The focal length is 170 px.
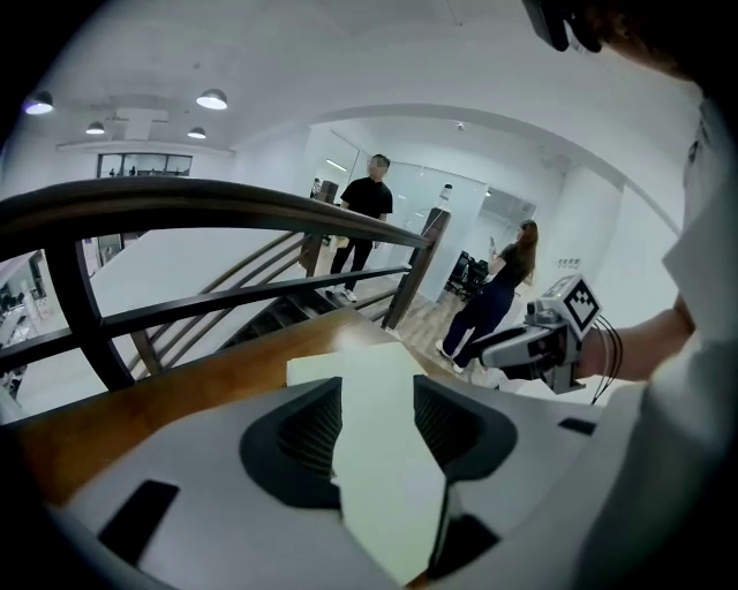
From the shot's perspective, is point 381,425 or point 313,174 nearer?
point 381,425

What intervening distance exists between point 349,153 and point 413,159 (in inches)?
54.27

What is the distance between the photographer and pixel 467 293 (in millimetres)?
4361

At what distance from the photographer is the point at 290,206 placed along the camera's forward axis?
0.309 metres

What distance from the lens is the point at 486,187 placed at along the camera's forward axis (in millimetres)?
2387

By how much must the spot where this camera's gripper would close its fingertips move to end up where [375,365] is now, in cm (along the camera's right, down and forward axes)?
(-0.4, 7.7, 18.5)

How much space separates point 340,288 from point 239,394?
2.123m

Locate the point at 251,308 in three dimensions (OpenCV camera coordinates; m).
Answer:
(-1.433, 0.182, 1.813)

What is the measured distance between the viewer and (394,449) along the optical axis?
174mm

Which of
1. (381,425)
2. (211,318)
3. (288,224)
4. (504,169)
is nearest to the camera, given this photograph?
(381,425)

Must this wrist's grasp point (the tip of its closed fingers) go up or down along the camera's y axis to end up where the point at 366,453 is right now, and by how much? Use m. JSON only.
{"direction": "down", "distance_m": 0.140}

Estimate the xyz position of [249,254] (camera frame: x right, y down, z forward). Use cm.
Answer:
(-127.7, -40.4, 155.9)

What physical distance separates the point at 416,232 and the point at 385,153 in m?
1.906

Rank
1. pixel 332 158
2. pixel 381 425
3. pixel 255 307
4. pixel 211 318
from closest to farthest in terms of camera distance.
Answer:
1. pixel 381 425
2. pixel 211 318
3. pixel 255 307
4. pixel 332 158

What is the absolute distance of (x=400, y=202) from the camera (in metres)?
3.235

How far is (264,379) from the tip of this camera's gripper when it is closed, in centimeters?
26.6

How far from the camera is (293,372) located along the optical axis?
0.232 m

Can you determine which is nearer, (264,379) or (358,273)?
(264,379)

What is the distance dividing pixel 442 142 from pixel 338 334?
12.619ft

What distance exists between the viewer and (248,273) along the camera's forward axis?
1618 mm

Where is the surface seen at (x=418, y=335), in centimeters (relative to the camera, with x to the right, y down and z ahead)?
(56.5, 54.0, 210.2)

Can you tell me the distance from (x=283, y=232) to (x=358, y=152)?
2.701 metres

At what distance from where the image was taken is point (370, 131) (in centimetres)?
283.7

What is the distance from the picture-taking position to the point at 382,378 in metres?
0.274

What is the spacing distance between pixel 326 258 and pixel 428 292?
2122mm

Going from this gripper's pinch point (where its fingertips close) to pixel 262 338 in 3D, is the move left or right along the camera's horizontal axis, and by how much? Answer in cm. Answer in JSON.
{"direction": "left", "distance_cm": 24.8}
